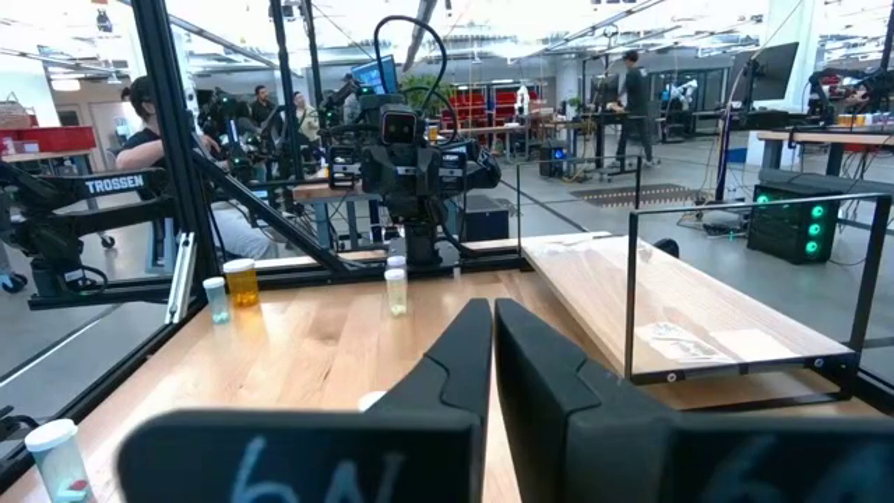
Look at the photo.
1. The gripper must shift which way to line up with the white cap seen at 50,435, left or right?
left
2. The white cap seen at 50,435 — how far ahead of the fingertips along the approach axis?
15.5 centimetres
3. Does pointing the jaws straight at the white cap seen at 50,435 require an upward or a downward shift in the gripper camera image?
down
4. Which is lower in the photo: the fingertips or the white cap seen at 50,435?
the white cap seen at 50,435
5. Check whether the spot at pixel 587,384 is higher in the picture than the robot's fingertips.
no
